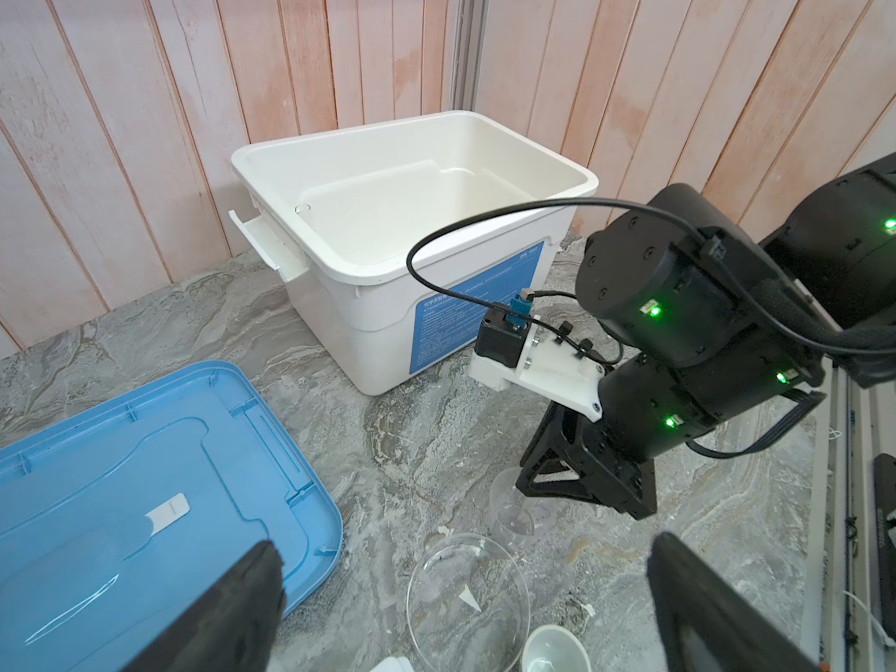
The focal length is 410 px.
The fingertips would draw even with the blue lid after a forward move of 5.5 inches.
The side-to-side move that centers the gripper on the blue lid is 11.6 inches to the left.
